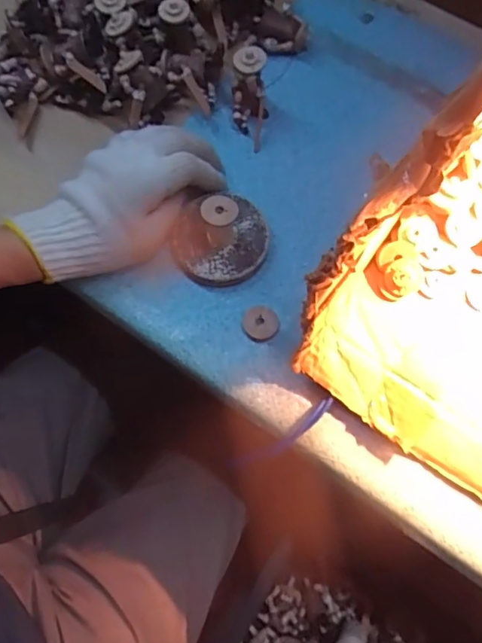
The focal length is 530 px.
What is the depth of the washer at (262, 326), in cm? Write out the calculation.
Edges: (241, 324), (279, 324)
Physical span ≈ 3.0 cm
Span in pixels = 279 − 241 = 38 px
Depth = focal length × physical span ÷ span in pixels = 530 × 3.0 ÷ 38 = 41.8 cm
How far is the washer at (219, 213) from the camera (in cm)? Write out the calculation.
Edges: (199, 210), (239, 210)
Physical span ≈ 3.0 cm
Span in pixels = 239 − 199 = 40 px
Depth = focal length × physical span ÷ span in pixels = 530 × 3.0 ÷ 40 = 39.8 cm
